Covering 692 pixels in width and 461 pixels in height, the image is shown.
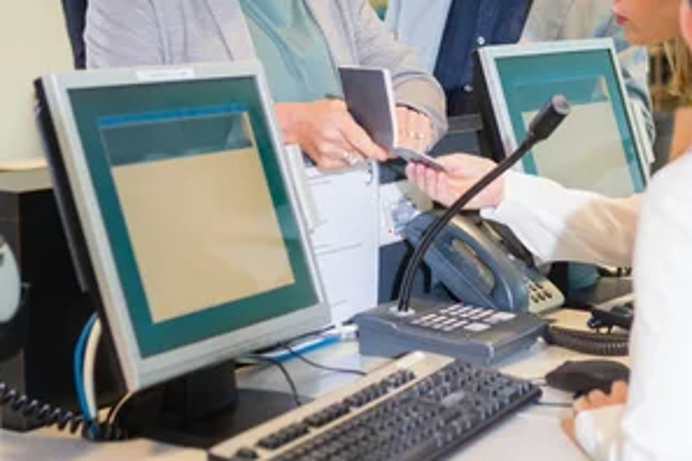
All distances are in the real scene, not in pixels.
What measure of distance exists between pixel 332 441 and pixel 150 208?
1.06ft

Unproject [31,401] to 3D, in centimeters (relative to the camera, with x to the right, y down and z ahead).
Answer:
(-36, 20, 171)

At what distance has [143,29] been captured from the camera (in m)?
2.27

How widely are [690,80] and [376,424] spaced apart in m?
0.70

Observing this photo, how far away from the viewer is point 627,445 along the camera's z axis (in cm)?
133

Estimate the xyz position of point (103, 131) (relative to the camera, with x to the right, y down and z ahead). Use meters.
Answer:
(-0.26, -0.11, 1.57)

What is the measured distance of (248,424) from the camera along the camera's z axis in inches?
68.7

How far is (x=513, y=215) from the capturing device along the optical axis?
2.10 meters

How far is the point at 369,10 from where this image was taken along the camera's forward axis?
2.53 m

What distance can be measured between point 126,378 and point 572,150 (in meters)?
1.08

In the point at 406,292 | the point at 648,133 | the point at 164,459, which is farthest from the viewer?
the point at 648,133

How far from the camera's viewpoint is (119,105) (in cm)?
159

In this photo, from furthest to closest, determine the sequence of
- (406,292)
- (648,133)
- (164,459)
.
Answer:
(648,133)
(406,292)
(164,459)

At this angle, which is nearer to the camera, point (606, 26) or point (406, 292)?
point (406, 292)

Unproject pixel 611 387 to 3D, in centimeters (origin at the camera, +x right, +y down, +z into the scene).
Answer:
(34, 20, 181)

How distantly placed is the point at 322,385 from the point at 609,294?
70cm

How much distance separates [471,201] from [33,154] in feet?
19.3

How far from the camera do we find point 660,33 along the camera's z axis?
2048 millimetres

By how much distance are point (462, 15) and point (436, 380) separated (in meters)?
1.57

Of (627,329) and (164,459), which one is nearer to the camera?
(164,459)

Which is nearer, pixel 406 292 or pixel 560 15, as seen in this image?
pixel 406 292

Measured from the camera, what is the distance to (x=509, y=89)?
7.42 ft

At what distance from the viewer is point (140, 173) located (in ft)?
5.26
